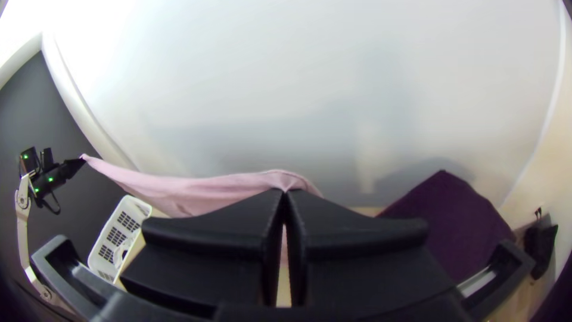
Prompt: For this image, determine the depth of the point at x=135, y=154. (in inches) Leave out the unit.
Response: 33.7

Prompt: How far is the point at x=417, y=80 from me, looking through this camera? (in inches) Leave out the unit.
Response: 12.4

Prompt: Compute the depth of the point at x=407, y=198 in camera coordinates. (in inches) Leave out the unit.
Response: 12.9

